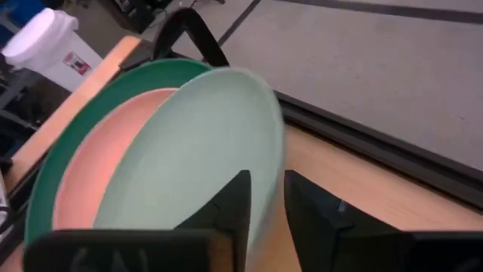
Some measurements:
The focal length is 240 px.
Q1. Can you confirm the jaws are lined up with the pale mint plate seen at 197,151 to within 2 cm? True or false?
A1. False

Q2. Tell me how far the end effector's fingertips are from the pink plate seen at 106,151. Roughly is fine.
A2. 24 cm

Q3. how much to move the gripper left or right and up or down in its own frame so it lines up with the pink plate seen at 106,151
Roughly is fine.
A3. 17 cm left / 6 cm down

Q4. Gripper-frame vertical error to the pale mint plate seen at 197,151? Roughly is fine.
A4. 2 cm down

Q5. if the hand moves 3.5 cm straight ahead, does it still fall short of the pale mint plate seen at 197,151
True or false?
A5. True

